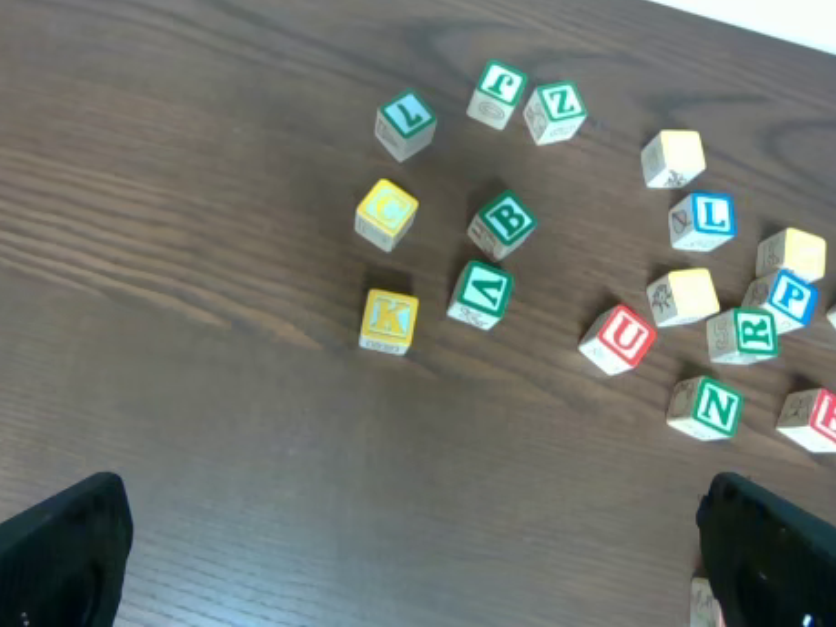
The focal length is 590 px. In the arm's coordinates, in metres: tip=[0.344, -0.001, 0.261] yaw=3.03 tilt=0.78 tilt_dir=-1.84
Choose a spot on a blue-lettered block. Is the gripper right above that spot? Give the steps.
Blue-lettered block: at (703, 225)
Where the gripper would land: (339, 497)
Offset right in the image ≈ 0.235 m
Offset up in the image ≈ 0.175 m
Image right, in the arm's axes = (cos(yaw), sin(yaw)) = (cos(3.03), sin(3.03)) = (-0.994, 0.111)
Image up, in the arm's axes = (-sin(yaw), cos(yaw)) = (-0.111, -0.994)
Move = offset right * image right + offset up * image up = 0.235 * (-0.994, 0.111) + 0.175 * (-0.111, -0.994) = (-0.253, -0.148) m
New position = tip + move = (0.344, -0.001) + (-0.253, -0.148) = (0.091, -0.149) m
Distance to move = sqrt((-0.253)^2 + (-0.148)^2) = 0.293 m
Lined up (within 0.02 m)? 0.293 >= 0.02, so no
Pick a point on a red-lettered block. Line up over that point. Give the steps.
Red-lettered block: at (816, 418)
Where the gripper would land: (339, 497)
Offset right in the image ≈ 0.294 m
Offset up in the image ≈ 0.048 m
Image right, in the arm's axes = (cos(yaw), sin(yaw)) = (cos(3.03), sin(3.03)) = (-0.994, 0.111)
Image up, in the arm's axes = (-sin(yaw), cos(yaw)) = (-0.111, -0.994)
Move = offset right * image right + offset up * image up = 0.294 * (-0.994, 0.111) + 0.048 * (-0.111, -0.994) = (-0.298, -0.015) m
New position = tip + move = (0.344, -0.001) + (-0.298, -0.015) = (0.046, -0.016) m
Distance to move = sqrt((-0.298)^2 + (-0.015)^2) = 0.298 m
Lined up already (within 0.02 m)? 0.298 >= 0.02, so no
